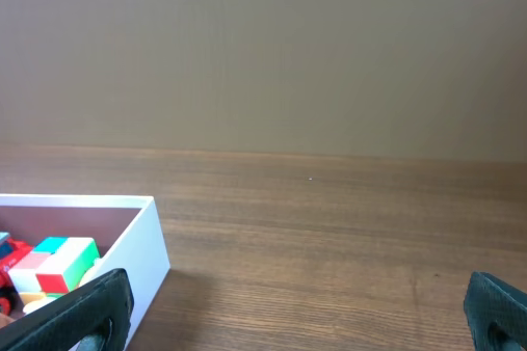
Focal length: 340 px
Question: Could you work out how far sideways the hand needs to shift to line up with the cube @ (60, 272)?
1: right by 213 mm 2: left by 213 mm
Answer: 2: left by 213 mm

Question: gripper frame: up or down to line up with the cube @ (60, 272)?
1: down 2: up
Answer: 1: down

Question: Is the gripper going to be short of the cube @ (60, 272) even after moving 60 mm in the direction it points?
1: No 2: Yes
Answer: 2: Yes

